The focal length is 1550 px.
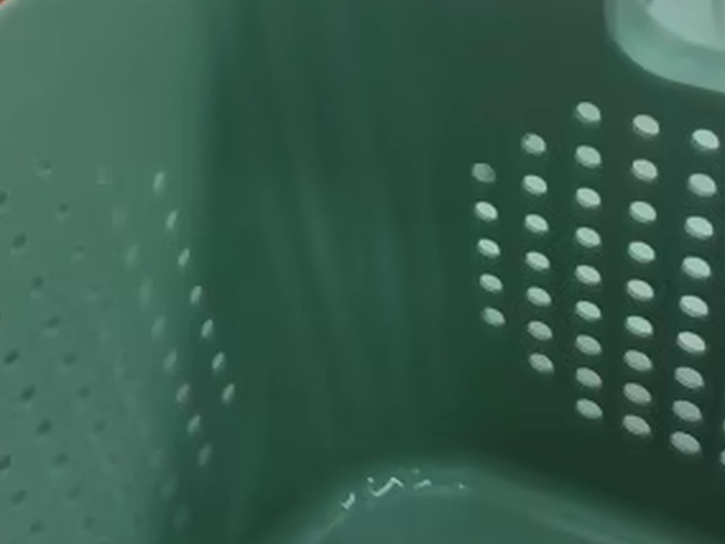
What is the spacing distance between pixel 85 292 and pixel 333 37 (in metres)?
0.06

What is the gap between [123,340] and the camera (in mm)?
291

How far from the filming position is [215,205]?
0.30 metres

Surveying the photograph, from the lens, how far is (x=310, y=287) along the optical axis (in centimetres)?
32.1

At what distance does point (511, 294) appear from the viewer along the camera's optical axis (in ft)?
1.04

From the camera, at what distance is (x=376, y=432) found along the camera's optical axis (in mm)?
357

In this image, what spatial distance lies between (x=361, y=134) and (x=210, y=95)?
0.03 meters

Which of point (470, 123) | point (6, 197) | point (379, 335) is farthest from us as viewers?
point (379, 335)

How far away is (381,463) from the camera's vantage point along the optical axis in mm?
364

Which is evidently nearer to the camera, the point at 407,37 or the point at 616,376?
the point at 407,37

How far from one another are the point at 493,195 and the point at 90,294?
79 millimetres

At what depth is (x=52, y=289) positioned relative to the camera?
269mm

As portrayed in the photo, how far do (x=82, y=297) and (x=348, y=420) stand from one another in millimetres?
92

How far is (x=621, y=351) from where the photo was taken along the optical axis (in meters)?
0.32

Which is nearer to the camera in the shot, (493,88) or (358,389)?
(493,88)

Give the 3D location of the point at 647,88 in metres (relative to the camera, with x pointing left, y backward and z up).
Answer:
(-0.047, -0.268, 0.031)

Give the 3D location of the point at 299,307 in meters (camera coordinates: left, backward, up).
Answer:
(0.013, -0.324, -0.007)

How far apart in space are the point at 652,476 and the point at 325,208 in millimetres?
92

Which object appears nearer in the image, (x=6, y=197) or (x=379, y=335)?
(x=6, y=197)

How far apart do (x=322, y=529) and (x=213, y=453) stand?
44 millimetres

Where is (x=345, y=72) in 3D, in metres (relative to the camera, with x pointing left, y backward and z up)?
(0.003, -0.286, 0.037)

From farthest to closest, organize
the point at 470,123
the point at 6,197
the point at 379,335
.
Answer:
the point at 379,335 > the point at 470,123 > the point at 6,197

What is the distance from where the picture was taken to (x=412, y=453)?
0.36 m
